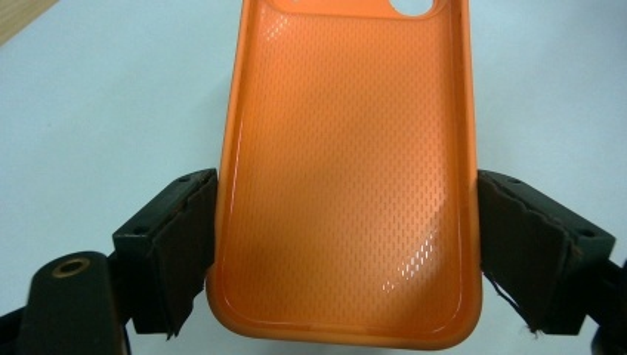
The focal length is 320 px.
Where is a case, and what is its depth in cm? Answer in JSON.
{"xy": [348, 164], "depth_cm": 9.3}
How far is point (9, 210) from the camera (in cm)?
19.7
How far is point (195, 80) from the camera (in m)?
0.21
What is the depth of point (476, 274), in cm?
8.2
